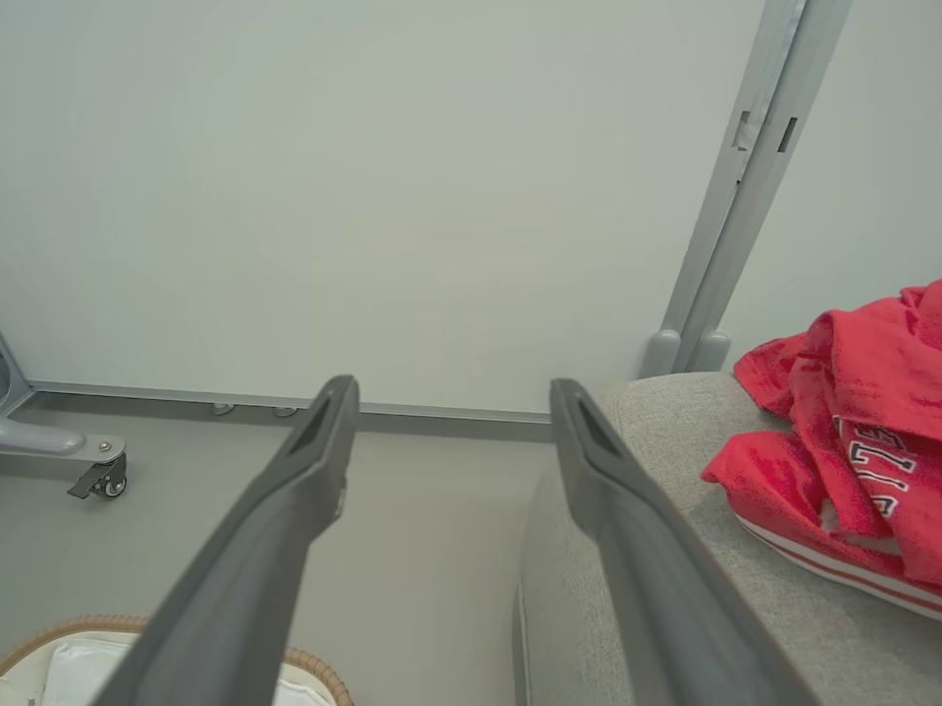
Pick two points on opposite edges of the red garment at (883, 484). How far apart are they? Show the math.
True span ≈ 14.1 cm
Endpoints: (883, 299), (883, 597)
Span in pixels = 597 - 299 = 298 px
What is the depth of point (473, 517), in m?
0.661
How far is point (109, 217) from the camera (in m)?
0.590
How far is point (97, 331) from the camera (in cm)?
68.9
